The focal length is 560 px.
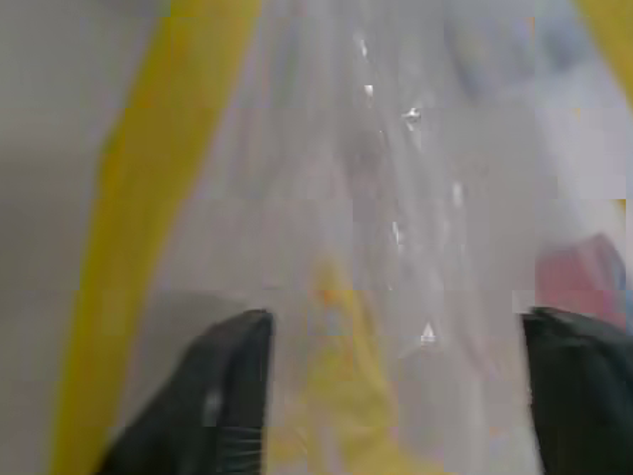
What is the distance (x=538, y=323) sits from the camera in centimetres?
8.7

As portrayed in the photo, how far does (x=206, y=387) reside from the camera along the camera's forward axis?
69 mm

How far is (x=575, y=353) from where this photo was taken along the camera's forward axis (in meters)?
0.074

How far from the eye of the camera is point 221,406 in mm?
68
